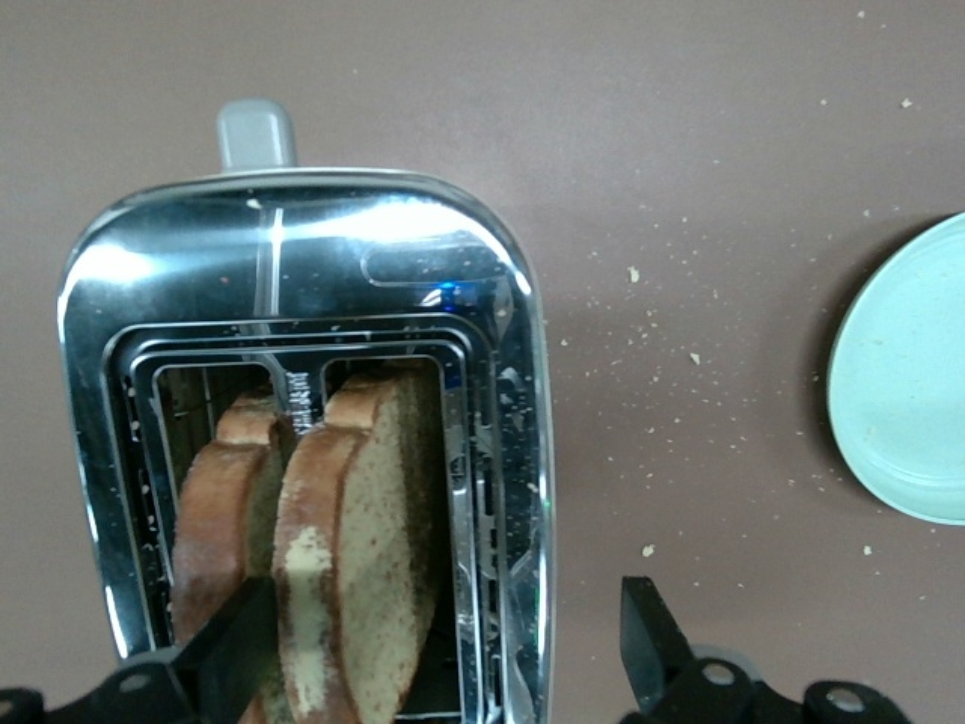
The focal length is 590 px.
Side offset from my fingertips to the toaster?
left 4.9cm
Relative to the hand, does the blue plate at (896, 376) fall on the left or right?
right
Quick check: fingertips to the blue plate, along the approach axis, how far?
about 20.4cm
Tell me the distance between the camera and the toaster.
about 16.8cm
